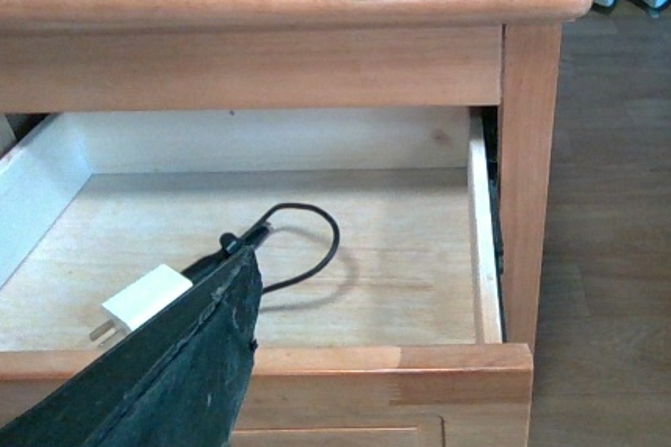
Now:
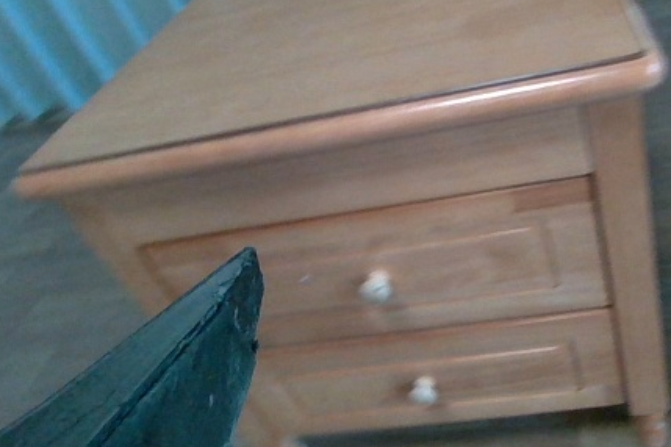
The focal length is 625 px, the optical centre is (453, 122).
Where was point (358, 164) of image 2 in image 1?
[254, 53]
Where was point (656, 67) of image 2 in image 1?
out of view
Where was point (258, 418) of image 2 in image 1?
hidden
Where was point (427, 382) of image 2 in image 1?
hidden
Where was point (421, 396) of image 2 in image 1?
hidden
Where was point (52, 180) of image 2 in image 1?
out of view
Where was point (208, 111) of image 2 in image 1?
out of view
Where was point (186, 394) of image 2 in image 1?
on the gripper
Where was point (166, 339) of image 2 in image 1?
on the gripper
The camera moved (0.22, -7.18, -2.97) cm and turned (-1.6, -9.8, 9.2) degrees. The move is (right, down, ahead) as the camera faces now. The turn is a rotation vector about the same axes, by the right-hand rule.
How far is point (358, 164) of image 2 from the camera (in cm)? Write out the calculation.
Match in image 1: (254, 53)
Lens distortion: small
With the camera's turn undone = (254, 53) rotated by (1.6, 9.8, -9.2) degrees = (357, 62)
Disparity in y = 62 - 164 = -102 px
Pixels from centre = 62 - 122 = -60 px
Depth = (focal length * move down - pixels from centre * move ahead) / disparity = (625 * (-7.18) - (-60) * (-2.97)) / (-102) = (-4487.5 - 178.2) / (-102) = -4665.7 / (-102) = 45.7 cm
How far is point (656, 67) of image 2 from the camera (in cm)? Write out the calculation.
Match in image 1: out of view, so can't triangulate
Depth: about 39.4 cm
